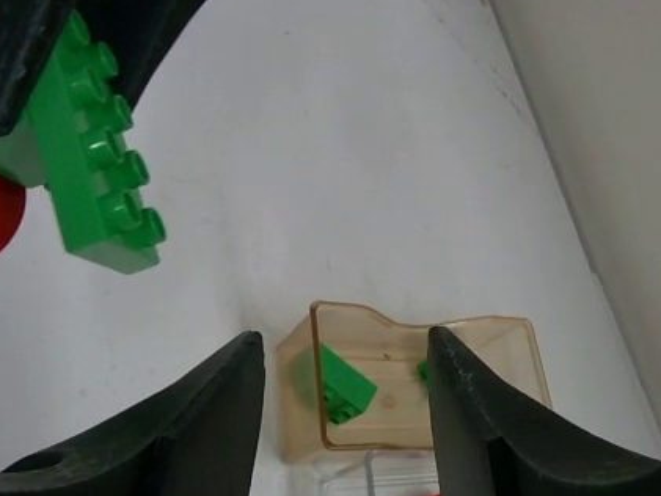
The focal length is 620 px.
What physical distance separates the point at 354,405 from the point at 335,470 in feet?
0.15

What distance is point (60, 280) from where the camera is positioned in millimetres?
352

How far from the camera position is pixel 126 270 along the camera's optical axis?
15.8 cm

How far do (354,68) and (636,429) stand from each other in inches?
15.21

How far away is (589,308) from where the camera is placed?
0.53m

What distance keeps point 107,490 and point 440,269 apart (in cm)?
42.8

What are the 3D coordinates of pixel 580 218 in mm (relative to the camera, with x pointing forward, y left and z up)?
(588, -242, 28)

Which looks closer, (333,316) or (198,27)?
(333,316)

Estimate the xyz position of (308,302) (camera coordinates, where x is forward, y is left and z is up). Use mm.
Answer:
(413, 14, -36)

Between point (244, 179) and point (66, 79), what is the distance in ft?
0.96

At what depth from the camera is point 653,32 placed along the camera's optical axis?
20.82 inches

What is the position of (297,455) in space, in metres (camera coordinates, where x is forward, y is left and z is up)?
(0.341, 0.018, -0.115)

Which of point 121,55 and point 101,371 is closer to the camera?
point 121,55

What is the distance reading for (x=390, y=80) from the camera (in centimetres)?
55.6

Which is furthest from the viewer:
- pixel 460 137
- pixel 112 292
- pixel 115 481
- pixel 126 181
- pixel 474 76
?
pixel 474 76

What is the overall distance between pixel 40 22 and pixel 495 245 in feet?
1.42

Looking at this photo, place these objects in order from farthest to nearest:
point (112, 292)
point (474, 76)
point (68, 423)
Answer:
point (474, 76)
point (112, 292)
point (68, 423)

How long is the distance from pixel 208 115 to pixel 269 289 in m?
0.14

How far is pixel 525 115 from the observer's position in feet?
2.05

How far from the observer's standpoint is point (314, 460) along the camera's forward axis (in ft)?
1.15

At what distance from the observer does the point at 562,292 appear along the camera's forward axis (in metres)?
0.53

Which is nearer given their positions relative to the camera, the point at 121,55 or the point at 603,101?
the point at 121,55

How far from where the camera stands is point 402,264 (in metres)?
0.46
